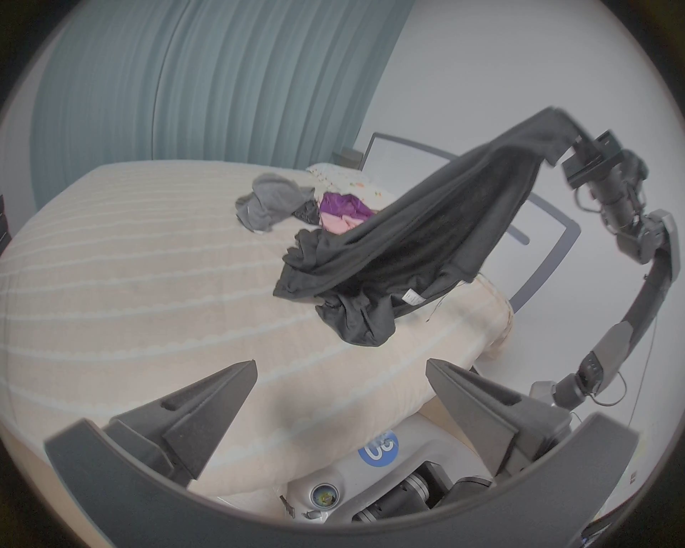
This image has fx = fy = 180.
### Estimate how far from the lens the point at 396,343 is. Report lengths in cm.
32.8

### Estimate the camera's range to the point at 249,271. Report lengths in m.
0.347

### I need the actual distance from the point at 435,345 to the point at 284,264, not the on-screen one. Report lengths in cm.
36.5

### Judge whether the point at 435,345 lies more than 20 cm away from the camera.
yes

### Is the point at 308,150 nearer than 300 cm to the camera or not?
yes

